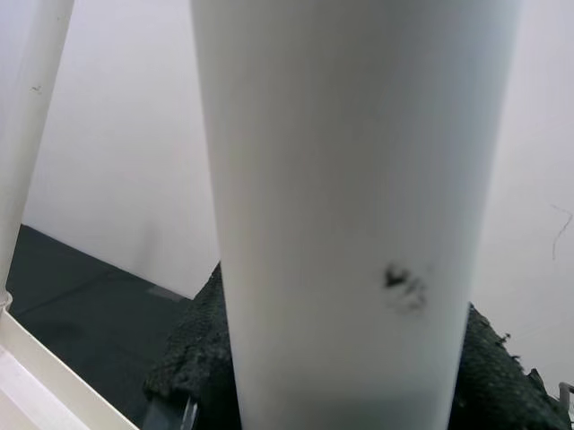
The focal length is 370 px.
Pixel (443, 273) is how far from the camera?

0.055m

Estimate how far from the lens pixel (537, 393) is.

0.061m

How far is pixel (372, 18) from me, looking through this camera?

0.043m

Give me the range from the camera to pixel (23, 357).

0.334m

